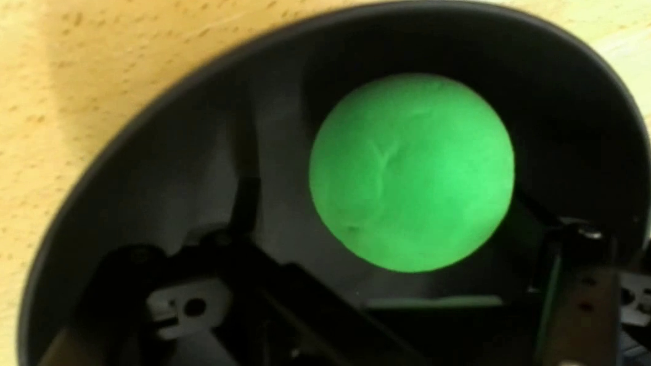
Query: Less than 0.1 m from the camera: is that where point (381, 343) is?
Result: yes
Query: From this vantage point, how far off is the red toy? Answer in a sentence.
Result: I don't see any red toy in this image.
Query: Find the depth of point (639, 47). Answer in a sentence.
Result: It's roughly 0.186 m from the lens.
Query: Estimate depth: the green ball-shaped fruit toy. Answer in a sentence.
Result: I'd estimate 0.127 m.
